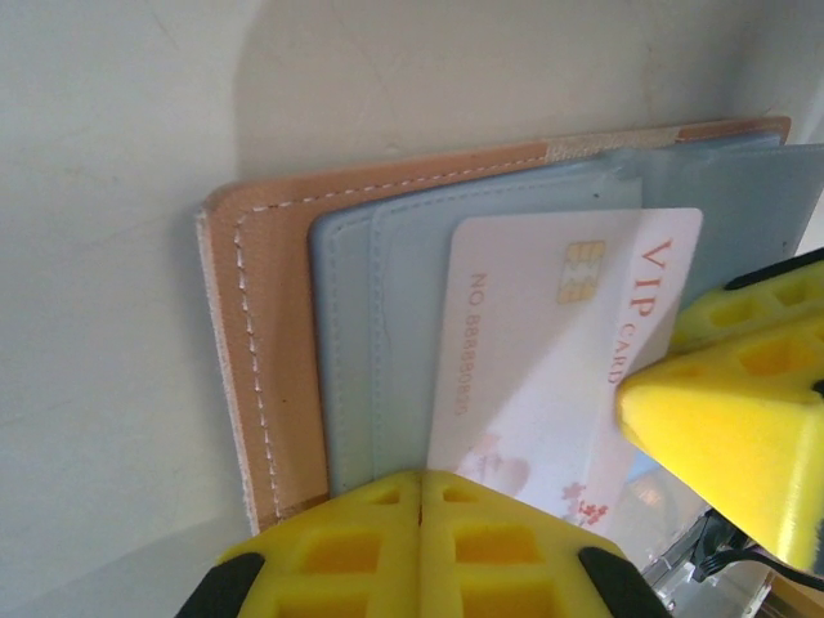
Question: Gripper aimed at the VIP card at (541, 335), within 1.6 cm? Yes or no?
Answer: No.

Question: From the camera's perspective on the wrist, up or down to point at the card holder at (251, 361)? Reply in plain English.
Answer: Aiming the end effector at the card holder at (251, 361) requires, in the camera image, a move up.

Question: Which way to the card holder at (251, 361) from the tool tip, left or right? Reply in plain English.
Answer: To center on the card holder at (251, 361), the arm must translate left.

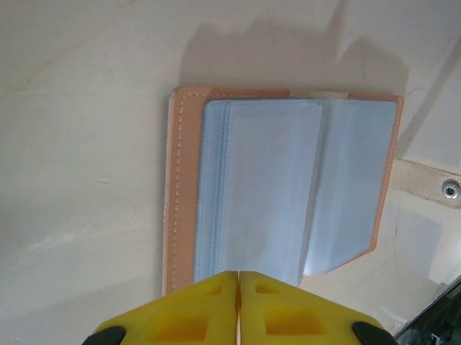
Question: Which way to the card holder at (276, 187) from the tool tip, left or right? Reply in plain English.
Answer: To center on the card holder at (276, 187), the arm must translate right.

